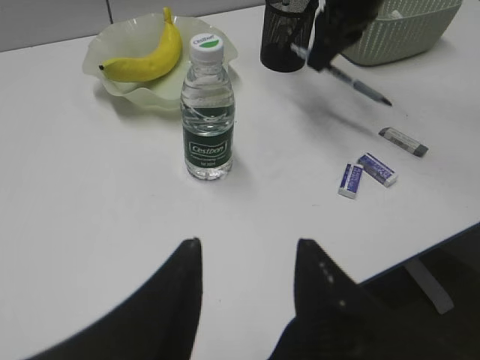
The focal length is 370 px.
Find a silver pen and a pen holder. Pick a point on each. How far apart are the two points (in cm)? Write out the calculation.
Silver pen: at (362, 88), depth ≈ 53.0 cm
Pen holder: at (287, 19), depth ≈ 54.3 cm
Difference across the image ≈ 14.8 cm
Depth difference = 54.3 - 53.0 = 1.3 cm
Straight-line distance = √(difference across the image² + depth difference²) = √(14.8² + 1.3²) = 14.9 cm
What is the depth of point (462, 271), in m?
1.129
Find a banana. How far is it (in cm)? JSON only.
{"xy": [147, 67], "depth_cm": 53.1}
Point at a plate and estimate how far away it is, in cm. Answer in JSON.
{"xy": [132, 37], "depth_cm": 58.6}
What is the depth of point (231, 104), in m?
0.382
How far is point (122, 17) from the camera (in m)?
0.659
